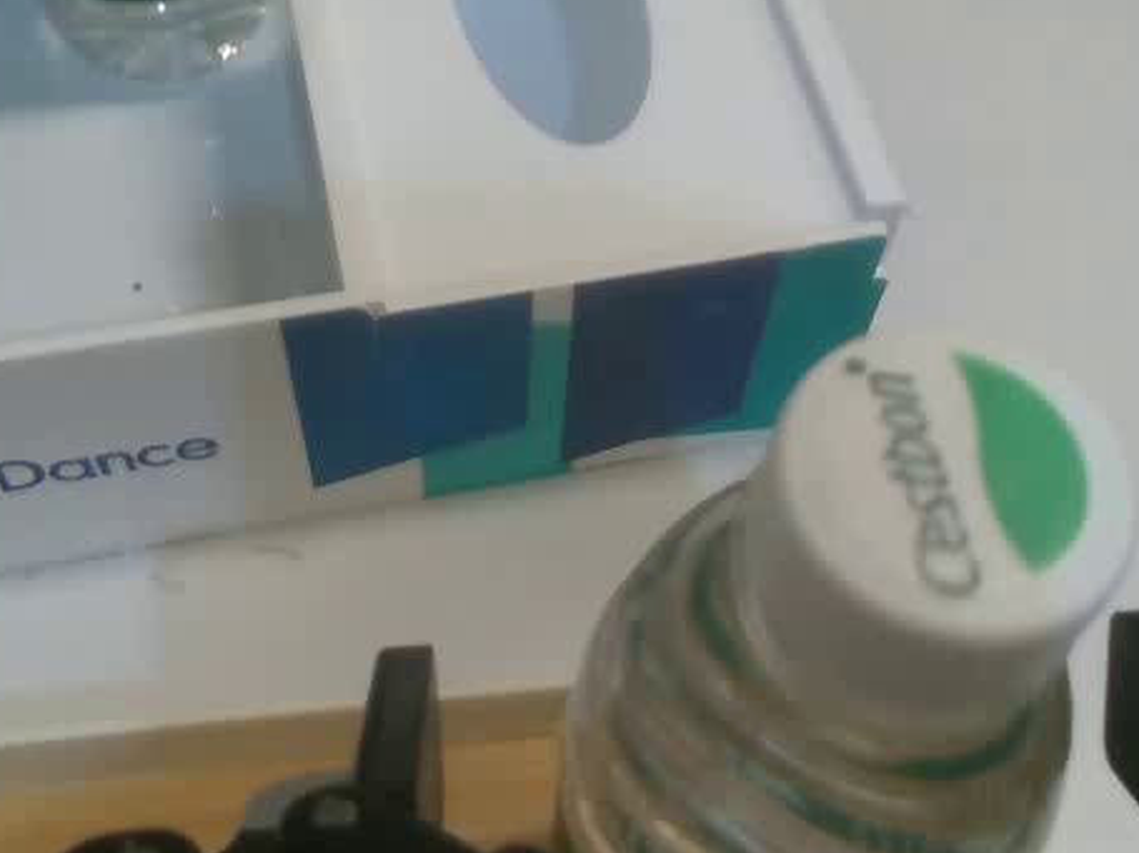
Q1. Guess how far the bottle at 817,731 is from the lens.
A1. 14.4 centimetres.

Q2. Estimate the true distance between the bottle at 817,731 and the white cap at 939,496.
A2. 2.8 centimetres.

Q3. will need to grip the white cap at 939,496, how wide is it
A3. 2.9 centimetres.

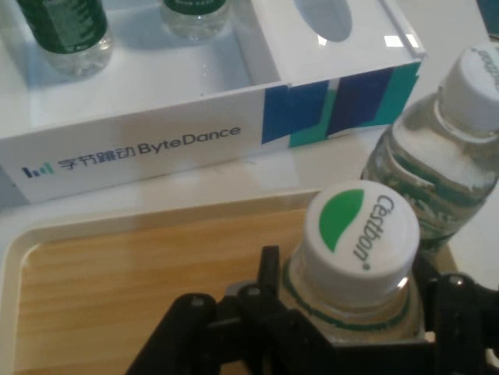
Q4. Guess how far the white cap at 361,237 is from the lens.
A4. 14.1 centimetres.

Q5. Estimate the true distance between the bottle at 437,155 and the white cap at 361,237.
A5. 8.1 centimetres.

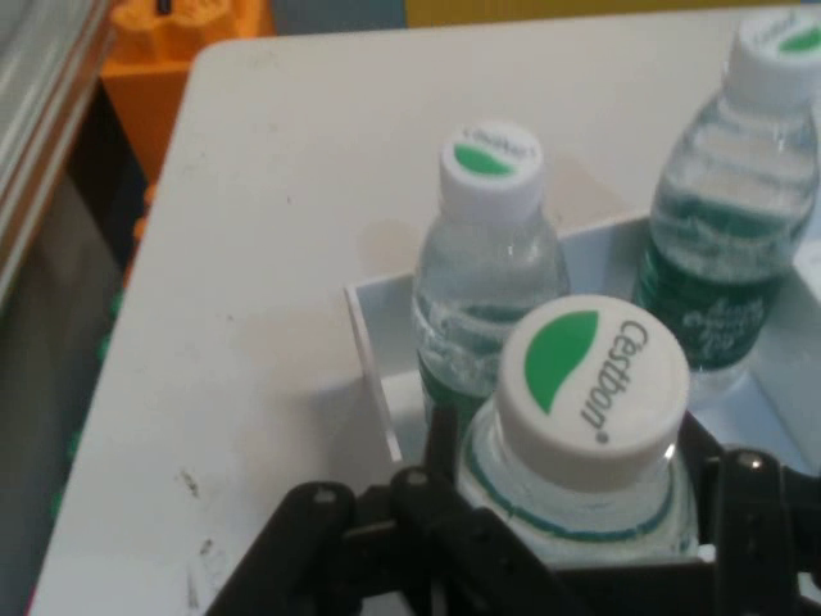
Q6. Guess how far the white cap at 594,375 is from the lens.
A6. 14.3 centimetres.

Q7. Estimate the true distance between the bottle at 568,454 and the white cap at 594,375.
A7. 1.6 centimetres.

